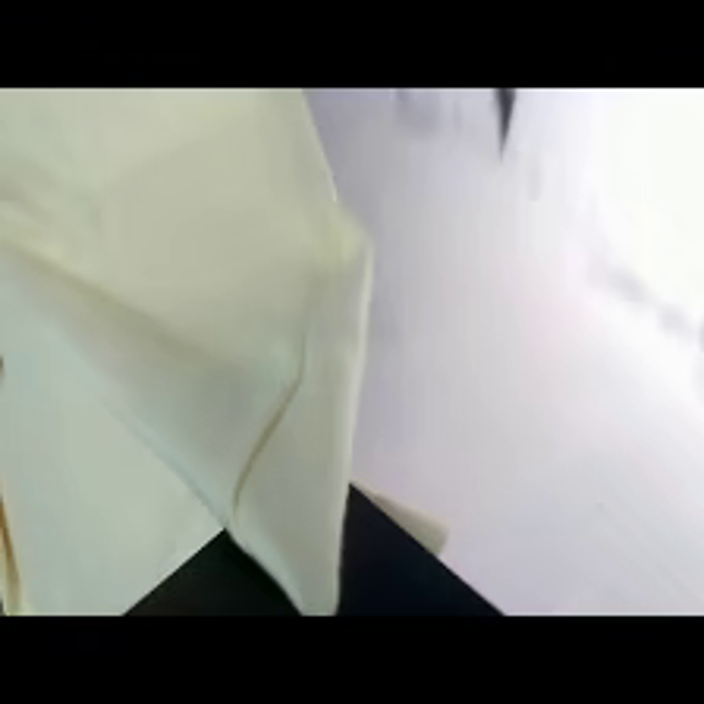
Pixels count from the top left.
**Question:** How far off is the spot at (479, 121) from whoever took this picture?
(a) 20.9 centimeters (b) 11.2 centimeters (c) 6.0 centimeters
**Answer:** a

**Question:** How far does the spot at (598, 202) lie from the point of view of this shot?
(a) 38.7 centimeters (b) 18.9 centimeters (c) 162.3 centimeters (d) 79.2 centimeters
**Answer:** b

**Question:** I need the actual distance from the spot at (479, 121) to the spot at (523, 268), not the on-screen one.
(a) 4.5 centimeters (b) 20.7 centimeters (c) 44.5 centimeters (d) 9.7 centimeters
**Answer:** a

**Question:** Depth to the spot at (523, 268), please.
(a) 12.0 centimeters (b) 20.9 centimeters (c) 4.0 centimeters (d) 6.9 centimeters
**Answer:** b

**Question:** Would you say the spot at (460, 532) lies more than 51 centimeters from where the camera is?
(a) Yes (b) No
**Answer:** b

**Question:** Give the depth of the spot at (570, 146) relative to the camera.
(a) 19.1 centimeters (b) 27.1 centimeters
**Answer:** a

